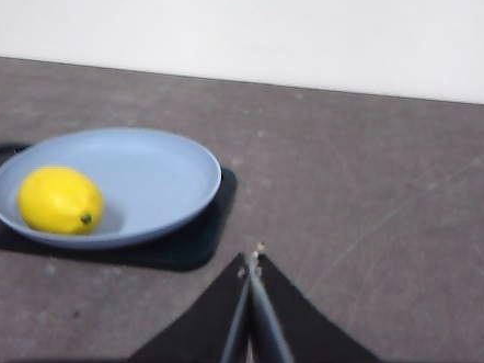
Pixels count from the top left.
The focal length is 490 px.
Operator: Is the plate seen at (156, 177) on the right-hand or left-hand side of the lemon seen at (60, 202) in this picture?
Robot: right
Operator: Does the lemon seen at (60, 202) exceed the width that fits between gripper fingers opened to 5 inches? Return a boolean.
Robot: False
